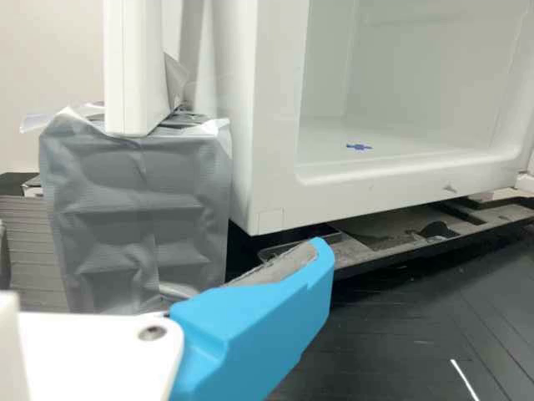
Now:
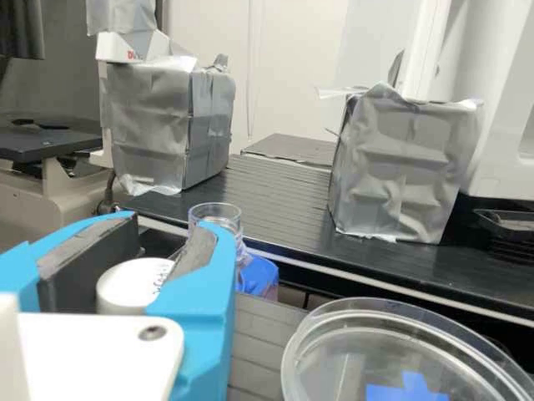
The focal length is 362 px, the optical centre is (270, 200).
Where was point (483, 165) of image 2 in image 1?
[257, 197]
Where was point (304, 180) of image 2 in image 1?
hidden
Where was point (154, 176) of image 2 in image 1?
out of view
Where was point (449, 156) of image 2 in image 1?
[202, 200]
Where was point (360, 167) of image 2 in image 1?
[79, 236]
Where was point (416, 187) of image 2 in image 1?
[172, 245]
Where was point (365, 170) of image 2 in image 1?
[90, 237]
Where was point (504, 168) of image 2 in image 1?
[284, 194]
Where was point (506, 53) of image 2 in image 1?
[247, 51]
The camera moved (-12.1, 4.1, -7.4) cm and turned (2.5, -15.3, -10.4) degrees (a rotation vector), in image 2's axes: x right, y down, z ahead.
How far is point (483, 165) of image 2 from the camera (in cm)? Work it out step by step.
In image 1: (257, 197)
Lens distortion: small
Without the rotation = (257, 197) rotated by (-2.5, 15.3, 10.4) degrees = (354, 220)
Shift in x = 354 - 483 = -129 px
Pixels from centre = 354 - 270 = 84 px
Depth = (focal length * move right - pixels from centre * move ahead) / shift = (362 * (-12.1) - 84 * (-7.4)) / (-129) = (-4380.2 - (-621.6)) / (-129) = -3758.6 / (-129) = 29.1 cm
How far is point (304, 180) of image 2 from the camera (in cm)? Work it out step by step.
In image 1: hidden, so can't triangulate
Estimated depth: about 45.2 cm
